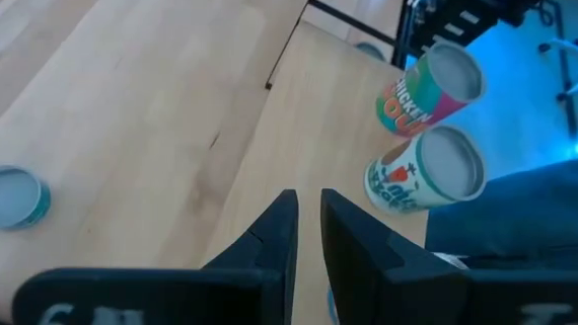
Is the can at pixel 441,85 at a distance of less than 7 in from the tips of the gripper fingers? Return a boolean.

false

